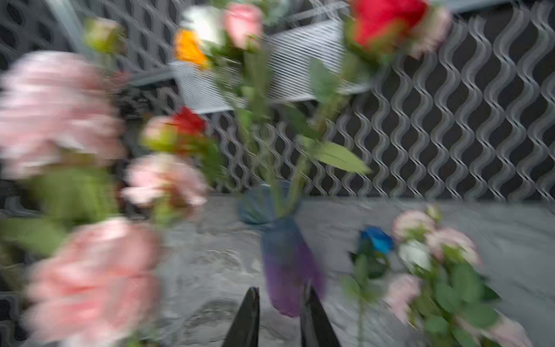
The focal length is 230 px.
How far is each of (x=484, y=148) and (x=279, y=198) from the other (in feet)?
1.55

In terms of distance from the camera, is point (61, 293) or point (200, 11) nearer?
point (61, 293)

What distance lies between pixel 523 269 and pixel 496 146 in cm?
22.9

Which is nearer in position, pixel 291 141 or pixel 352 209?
pixel 352 209

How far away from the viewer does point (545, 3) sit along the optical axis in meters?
0.35

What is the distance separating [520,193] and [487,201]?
6.4cm

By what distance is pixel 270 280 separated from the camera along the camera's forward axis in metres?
0.40

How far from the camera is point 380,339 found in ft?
1.22

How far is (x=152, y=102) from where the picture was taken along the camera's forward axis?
73.0 centimetres

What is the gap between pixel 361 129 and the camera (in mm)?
558

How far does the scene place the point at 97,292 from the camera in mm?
139

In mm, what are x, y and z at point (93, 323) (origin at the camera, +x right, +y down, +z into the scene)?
(-106, 80, 137)

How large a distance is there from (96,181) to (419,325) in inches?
18.56

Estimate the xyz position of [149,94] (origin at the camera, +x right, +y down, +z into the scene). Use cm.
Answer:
(-39.3, -22.7, 71.7)

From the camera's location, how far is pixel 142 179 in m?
0.21

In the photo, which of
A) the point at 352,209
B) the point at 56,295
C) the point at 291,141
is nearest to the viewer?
the point at 56,295

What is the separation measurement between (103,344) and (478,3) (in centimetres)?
59.6

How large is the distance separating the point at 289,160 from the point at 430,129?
36.9 cm

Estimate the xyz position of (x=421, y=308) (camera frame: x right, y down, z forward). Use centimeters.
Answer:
(22.2, 19.3, 35.3)

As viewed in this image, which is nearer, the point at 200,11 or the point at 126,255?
the point at 126,255

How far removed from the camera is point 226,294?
1.647 feet

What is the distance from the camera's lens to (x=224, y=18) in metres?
0.32

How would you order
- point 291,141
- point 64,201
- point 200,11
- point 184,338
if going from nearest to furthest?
1. point 64,201
2. point 200,11
3. point 184,338
4. point 291,141
